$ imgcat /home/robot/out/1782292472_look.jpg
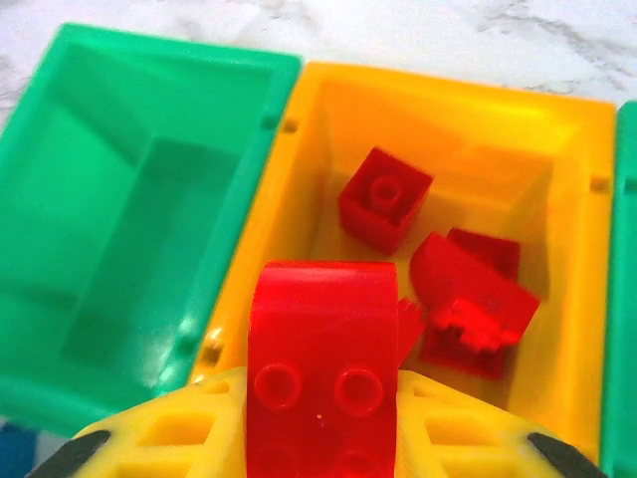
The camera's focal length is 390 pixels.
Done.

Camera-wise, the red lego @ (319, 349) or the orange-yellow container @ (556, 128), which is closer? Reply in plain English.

Between the red lego @ (319, 349) and the orange-yellow container @ (556, 128), the one that comes first in depth is the red lego.

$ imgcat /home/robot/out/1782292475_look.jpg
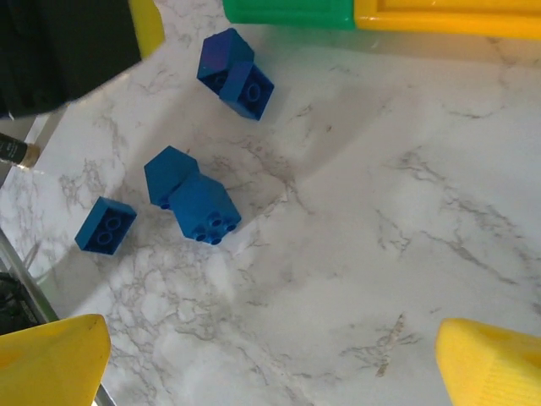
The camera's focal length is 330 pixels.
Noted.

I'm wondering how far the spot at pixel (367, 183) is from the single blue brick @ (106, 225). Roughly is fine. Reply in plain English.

A straight line from the single blue brick @ (106, 225) to the spot at pixel (367, 183) would be 9 inches long.

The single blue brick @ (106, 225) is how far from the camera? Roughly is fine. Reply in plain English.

Seen from the camera, the single blue brick @ (106, 225) lies at a depth of 12 inches.

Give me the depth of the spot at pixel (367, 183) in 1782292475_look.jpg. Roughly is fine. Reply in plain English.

Measured from the camera, the spot at pixel (367, 183) in 1782292475_look.jpg is 8 inches away.

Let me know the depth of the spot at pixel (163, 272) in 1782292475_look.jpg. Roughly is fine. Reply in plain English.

Looking through the camera, the spot at pixel (163, 272) in 1782292475_look.jpg is about 11 inches away.

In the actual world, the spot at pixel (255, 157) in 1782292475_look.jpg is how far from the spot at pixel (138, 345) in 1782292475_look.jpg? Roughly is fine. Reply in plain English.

The actual distance between the spot at pixel (255, 157) in 1782292475_look.jpg and the spot at pixel (138, 345) in 1782292475_look.jpg is close to 7 inches.

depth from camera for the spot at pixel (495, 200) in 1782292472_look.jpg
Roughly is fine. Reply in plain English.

Looking through the camera, the spot at pixel (495, 200) in 1782292472_look.jpg is about 8 inches away.

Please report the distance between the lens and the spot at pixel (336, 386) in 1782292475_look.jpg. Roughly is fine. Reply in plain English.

The spot at pixel (336, 386) in 1782292475_look.jpg has a depth from the camera of 7 inches.

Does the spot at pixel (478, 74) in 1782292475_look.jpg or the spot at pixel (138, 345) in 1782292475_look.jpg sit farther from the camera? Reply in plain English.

Out of the spot at pixel (478, 74) in 1782292475_look.jpg and the spot at pixel (138, 345) in 1782292475_look.jpg, the one further from the camera is the spot at pixel (138, 345) in 1782292475_look.jpg.

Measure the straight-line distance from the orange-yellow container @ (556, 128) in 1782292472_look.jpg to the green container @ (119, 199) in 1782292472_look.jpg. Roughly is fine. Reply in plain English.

distance from the orange-yellow container @ (556, 128) in 1782292472_look.jpg to the green container @ (119, 199) in 1782292472_look.jpg is roughly 9 inches

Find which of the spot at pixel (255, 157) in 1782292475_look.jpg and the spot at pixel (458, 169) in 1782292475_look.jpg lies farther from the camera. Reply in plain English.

For the spot at pixel (255, 157) in 1782292475_look.jpg versus the spot at pixel (458, 169) in 1782292475_look.jpg, the deeper object is the spot at pixel (255, 157) in 1782292475_look.jpg.

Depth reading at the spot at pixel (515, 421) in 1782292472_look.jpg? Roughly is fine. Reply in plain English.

Looking through the camera, the spot at pixel (515, 421) in 1782292472_look.jpg is about 3 inches away.

